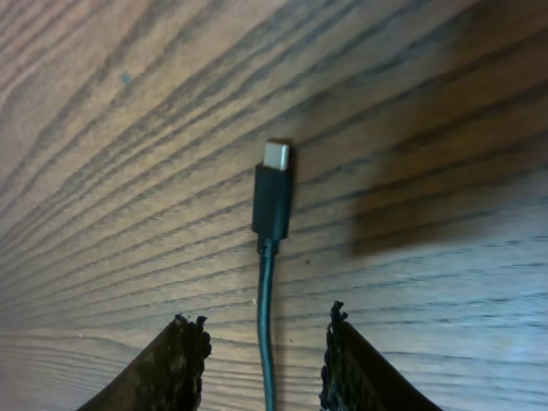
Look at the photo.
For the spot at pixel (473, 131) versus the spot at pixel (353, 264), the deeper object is the spot at pixel (353, 264).
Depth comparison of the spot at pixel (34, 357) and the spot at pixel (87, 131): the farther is the spot at pixel (34, 357).
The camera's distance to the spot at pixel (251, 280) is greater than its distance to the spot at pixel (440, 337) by 2.3cm.
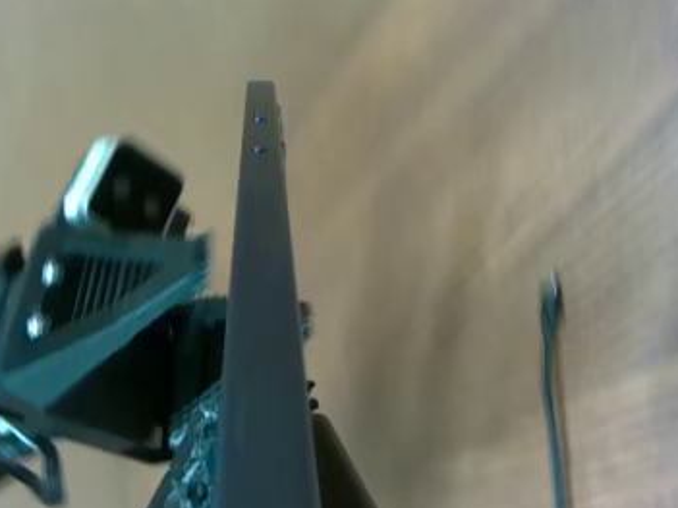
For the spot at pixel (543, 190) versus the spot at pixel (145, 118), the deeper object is the spot at pixel (145, 118).
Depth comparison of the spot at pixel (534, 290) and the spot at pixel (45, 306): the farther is the spot at pixel (534, 290).
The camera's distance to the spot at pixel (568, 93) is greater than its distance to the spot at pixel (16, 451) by 11.9cm.
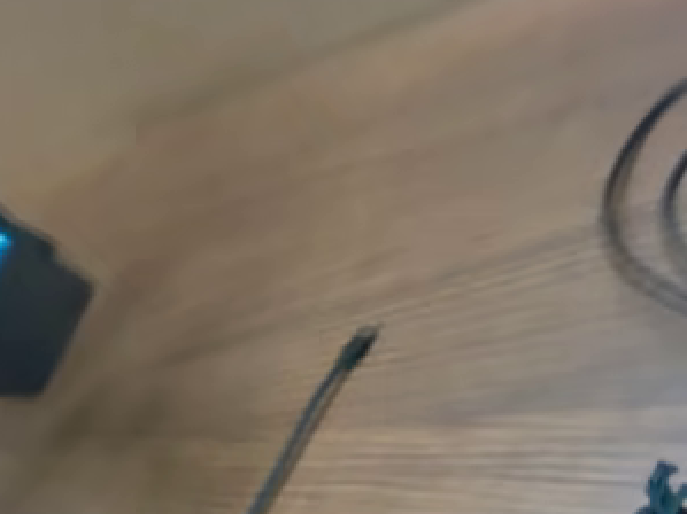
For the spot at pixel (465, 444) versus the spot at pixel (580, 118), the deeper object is the spot at pixel (580, 118).
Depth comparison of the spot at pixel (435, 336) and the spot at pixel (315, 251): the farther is the spot at pixel (315, 251).
